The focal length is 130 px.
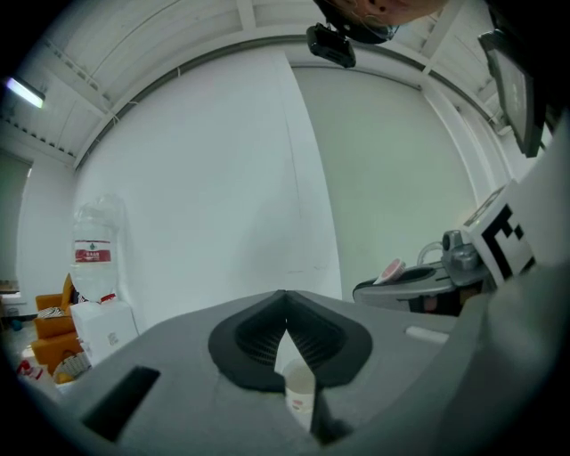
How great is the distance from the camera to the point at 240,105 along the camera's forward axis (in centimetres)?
50.0

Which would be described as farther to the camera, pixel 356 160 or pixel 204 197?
pixel 356 160

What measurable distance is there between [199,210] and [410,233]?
0.950 meters

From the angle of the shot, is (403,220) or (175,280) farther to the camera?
(403,220)

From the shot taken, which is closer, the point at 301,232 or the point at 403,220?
the point at 301,232

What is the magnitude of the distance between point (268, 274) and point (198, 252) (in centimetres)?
25.5

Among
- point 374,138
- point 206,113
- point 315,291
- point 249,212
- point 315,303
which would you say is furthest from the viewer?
point 374,138

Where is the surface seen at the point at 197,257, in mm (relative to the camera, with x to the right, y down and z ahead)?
(-301, 108, 408)

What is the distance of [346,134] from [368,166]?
221 mm

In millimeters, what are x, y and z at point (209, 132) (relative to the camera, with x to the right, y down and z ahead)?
(-338, -423, 485)

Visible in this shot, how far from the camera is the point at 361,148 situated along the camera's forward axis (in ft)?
2.009

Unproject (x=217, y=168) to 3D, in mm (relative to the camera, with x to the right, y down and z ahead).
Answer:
(-252, -216, 451)

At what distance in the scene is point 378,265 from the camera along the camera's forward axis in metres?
0.518

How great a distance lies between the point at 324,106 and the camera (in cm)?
66.9

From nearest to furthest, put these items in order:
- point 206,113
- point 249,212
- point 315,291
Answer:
point 315,291
point 249,212
point 206,113

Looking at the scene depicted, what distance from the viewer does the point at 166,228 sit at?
43.3cm

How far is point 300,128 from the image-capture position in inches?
17.94

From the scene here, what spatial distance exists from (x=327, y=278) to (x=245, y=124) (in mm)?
663

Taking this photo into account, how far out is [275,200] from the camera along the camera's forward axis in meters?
0.418

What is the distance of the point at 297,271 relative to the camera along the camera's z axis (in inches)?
15.08

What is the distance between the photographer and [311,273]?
1.245 ft

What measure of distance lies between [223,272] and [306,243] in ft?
0.906

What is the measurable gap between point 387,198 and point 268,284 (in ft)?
2.194
